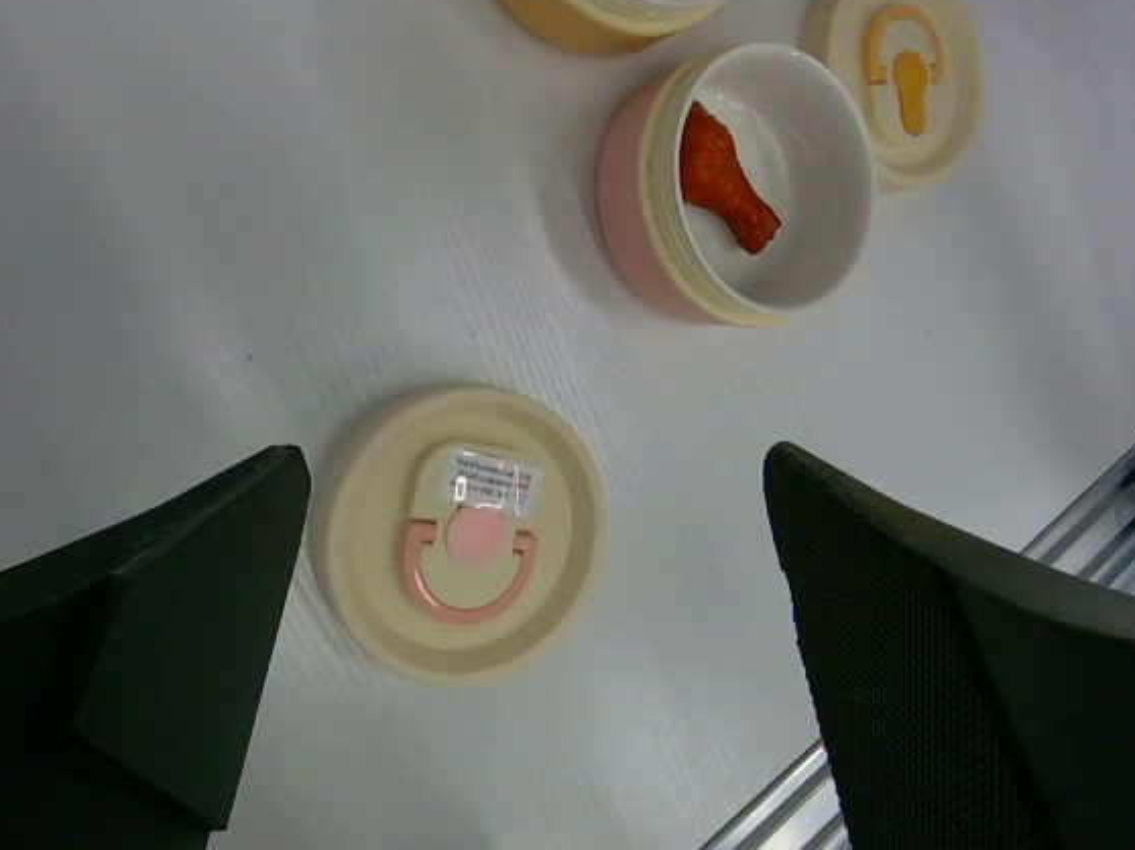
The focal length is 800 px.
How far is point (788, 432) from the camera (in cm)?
39.4
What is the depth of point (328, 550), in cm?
28.2
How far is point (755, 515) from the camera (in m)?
0.386
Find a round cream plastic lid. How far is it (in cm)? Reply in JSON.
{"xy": [456, 523], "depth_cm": 30.0}
